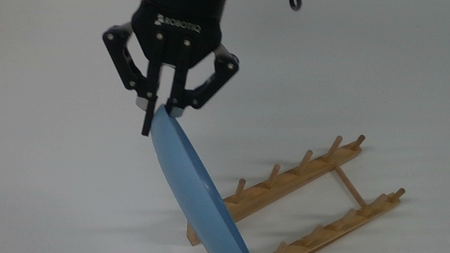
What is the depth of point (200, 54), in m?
0.514
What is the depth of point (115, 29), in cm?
51.8
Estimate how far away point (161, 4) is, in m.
0.478
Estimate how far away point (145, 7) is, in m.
0.504
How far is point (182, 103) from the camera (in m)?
0.537
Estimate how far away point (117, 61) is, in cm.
52.1
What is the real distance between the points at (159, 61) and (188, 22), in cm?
4.3
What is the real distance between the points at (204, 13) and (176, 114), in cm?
10.5
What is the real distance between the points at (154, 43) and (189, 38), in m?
0.031
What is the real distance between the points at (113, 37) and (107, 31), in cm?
0.7
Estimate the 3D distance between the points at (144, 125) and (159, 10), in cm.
10.9
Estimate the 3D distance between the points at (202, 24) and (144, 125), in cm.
11.0
